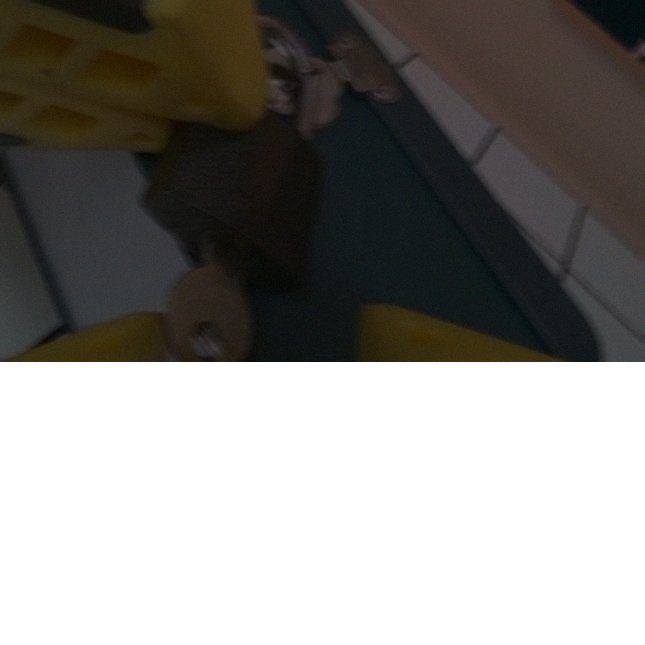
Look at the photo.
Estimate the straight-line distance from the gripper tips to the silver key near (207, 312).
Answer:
roughly 1 centimetre
